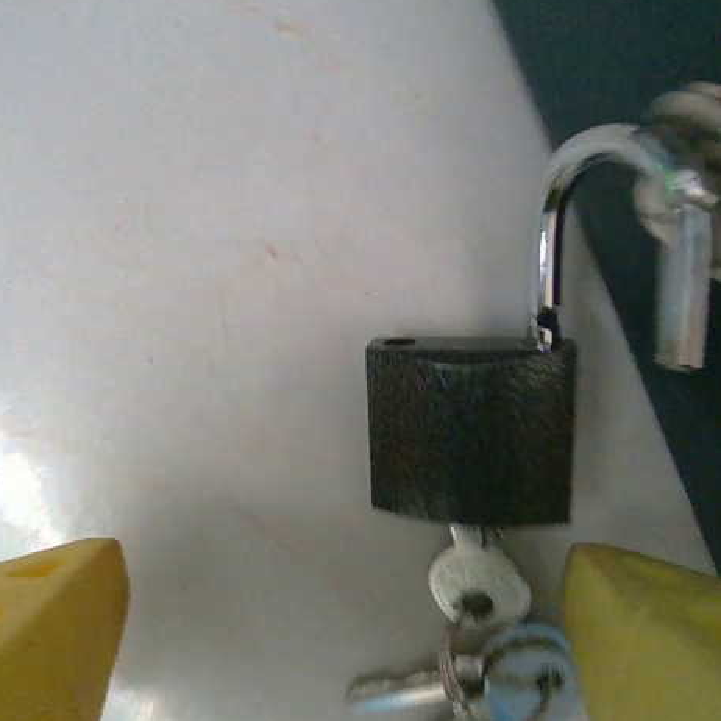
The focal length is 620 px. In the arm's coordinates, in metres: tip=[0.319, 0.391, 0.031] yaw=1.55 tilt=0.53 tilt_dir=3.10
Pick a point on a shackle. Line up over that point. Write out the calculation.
Shackle: pixel (551, 256)
Going straight down, the gripper lands at: (344, 545)
Offset right in the picture ≈ 0.031 m
Offset up in the picture ≈ 0.049 m
Picture right, in the arm's axes = (cos(yaw), sin(yaw)) = (cos(1.55), sin(1.55)) = (0.021, 1.000)
Picture up, in the arm's axes = (-sin(yaw), cos(yaw)) = (-1.000, 0.021)
Move = offset right × picture right + offset up × picture up = 0.031 × (0.021, 1.000) + 0.049 × (-1.000, 0.021) = (-0.048, 0.032) m
New position = tip + move = (0.319, 0.391) + (-0.048, 0.032) = (0.271, 0.423) m
Length of the move = √((-0.048)² + 0.032²) = 0.058 m
Lined up before moving (within 0.02 m)? 0.058 ≥ 0.02, so no
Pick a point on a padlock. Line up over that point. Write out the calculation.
Padlock: pixel (470, 431)
Going straight down, the gripper lands at: (344, 545)
Offset right in the picture ≈ 0.019 m
Offset up in the picture ≈ 0.022 m
Picture right, in the arm's axes = (cos(yaw), sin(yaw)) = (cos(1.55), sin(1.55)) = (0.021, 1.000)
Picture up, in the arm's axes = (-sin(yaw), cos(yaw)) = (-1.000, 0.021)
Move = offset right × picture right + offset up × picture up = 0.019 × (0.021, 1.000) + 0.022 × (-1.000, 0.021) = (-0.022, 0.019) m
New position = tip + move = (0.319, 0.391) + (-0.022, 0.019) = (0.297, 0.410) m
Length of the move = √((-0.022)² + 0.019²) = 0.029 m
Lined up before moving (within 0.02 m)? 0.029 ≥ 0.02, so no
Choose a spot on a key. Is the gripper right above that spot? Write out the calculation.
Key: pixel (478, 579)
Going straight down, the gripper lands at: (344, 545)
Offset right in the picture ≈ 0.024 m
Offset up in the picture ≈ -0.005 m
Picture right, in the arm's axes = (cos(yaw), sin(yaw)) = (cos(1.55), sin(1.55)) = (0.021, 1.000)
Picture up, in the arm's axes = (-sin(yaw), cos(yaw)) = (-1.000, 0.021)
Move = offset right × picture right + offset up × picture up = 0.024 × (0.021, 1.000) + (-0.005) × (-1.000, 0.021) = (0.006, 0.024) m
New position = tip + move = (0.319, 0.391) + (0.006, 0.024) = (0.325, 0.415) m
Length of the move = √(0.006² + 0.024²) = 0.025 m
Lined up (within 0.02 m)? 0.025 ≥ 0.02, so no
